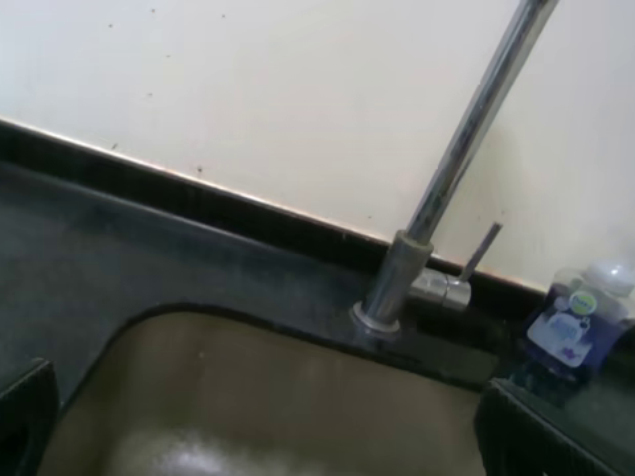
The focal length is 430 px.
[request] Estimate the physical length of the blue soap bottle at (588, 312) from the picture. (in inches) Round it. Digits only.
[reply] 5
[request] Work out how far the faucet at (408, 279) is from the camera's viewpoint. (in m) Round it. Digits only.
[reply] 0.41
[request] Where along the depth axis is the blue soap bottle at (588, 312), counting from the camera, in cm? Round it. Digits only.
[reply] 43
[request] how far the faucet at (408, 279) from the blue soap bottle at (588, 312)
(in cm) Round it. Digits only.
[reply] 20
